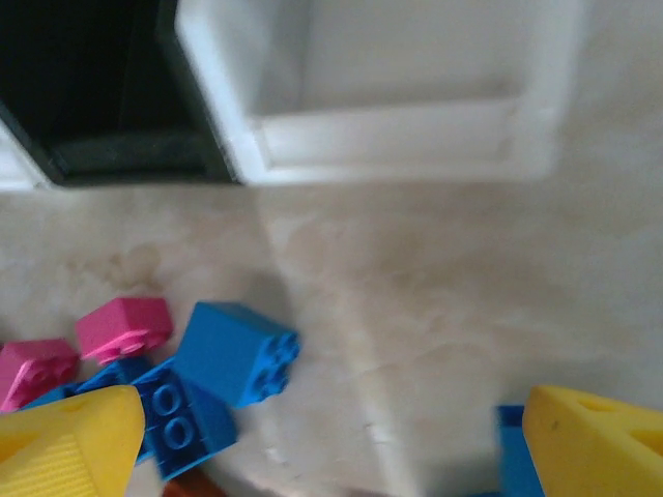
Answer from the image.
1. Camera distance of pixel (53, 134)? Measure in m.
about 0.210 metres
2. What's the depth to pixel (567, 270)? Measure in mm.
about 156 millimetres
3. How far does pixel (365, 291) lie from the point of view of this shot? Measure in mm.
about 183 millimetres
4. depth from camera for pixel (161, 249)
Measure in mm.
about 227 millimetres
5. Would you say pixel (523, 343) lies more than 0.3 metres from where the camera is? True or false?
false
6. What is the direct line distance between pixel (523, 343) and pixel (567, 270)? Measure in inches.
about 1.3 inches
